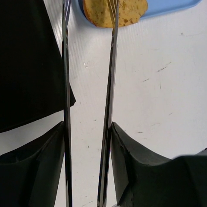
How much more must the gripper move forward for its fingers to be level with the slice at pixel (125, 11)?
Around 15 cm.
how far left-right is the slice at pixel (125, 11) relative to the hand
4 cm to the right.
